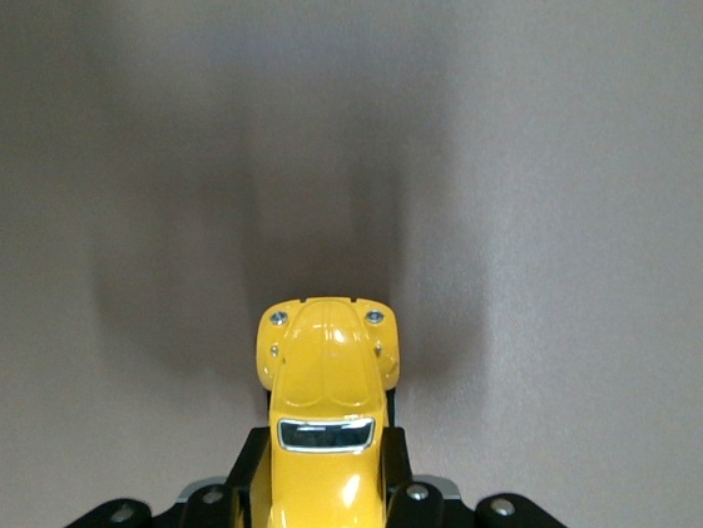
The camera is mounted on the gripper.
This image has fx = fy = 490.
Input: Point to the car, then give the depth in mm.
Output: column 325, row 438, 138 mm
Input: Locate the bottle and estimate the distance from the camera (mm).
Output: Not in frame.
